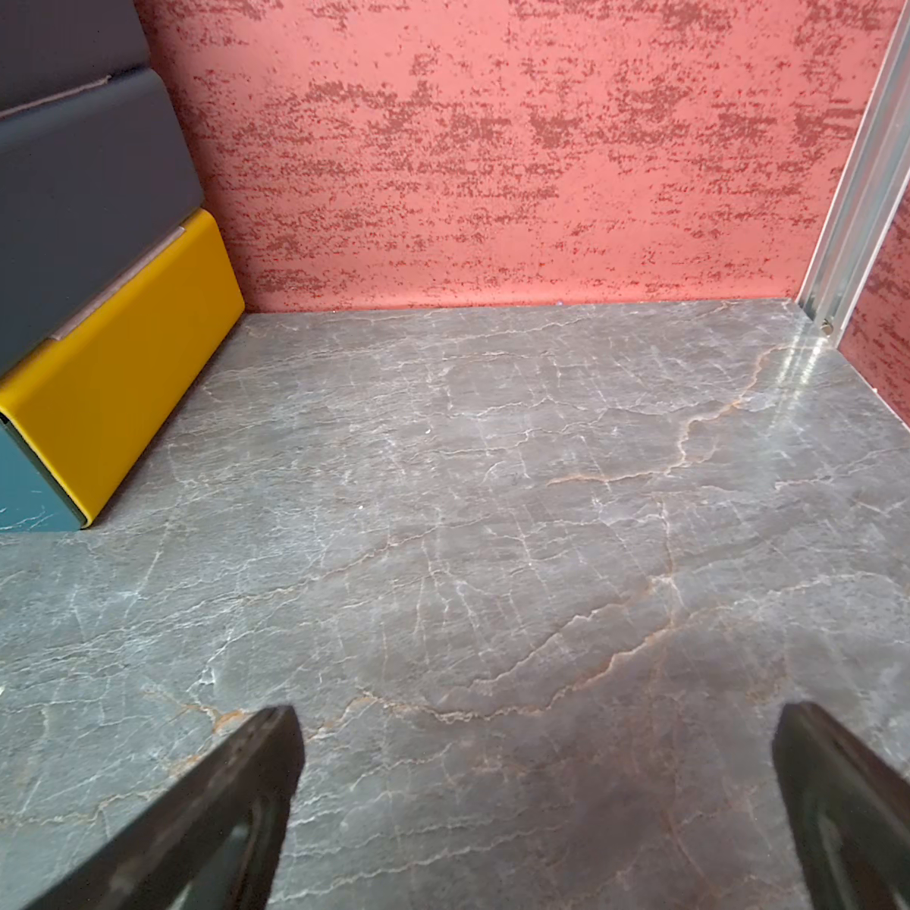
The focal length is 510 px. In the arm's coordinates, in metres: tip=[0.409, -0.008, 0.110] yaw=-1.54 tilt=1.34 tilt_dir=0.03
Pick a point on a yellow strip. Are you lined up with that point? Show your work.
Yellow strip: at (92, 393)
Where the gripper would land, going straight down: (536, 883)
Gap right in the image ≈ -0.213 m
Gap up in the image ≈ 0.162 m
Image right, in the arm's axes = (cos(yaw), sin(yaw)) = (cos(-1.54), sin(-1.54)) = (0.031, -1.000)
Image up, in the arm's axes = (-sin(yaw), cos(yaw)) = (1.000, 0.031)
Move = gap right × image right + gap up × image up = -0.213 × (0.031, -1.000) + 0.162 × (1.000, 0.031) = (0.155, 0.218) m
Goal = tip + move = (0.409, -0.008) + (0.155, 0.218) = (0.564, 0.210) m
Distance to move = √(0.155² + 0.218²) = 0.267 m
Lined up (within 0.02 m)? 0.267 ≥ 0.02, so no
